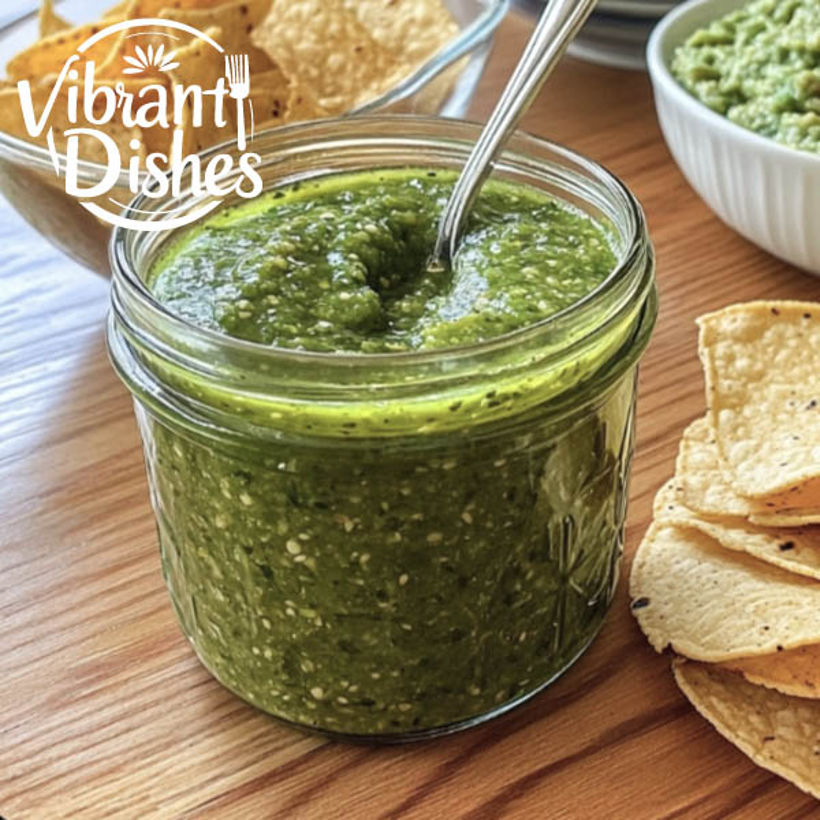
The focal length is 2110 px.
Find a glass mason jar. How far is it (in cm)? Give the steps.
Pixel: (392, 472)
Edge pixels: (299, 723), (518, 138)
Size in pixels = √((518 - 299)² + (723 - 138)²) = 625 px
Real size ≈ 9.5 cm
Distance from the camera = focal length × real size / size in pixels = 2110 × 9.5 / 625 = 32.1 cm
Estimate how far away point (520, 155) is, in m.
0.354
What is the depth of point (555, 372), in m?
0.313
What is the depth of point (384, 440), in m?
0.305
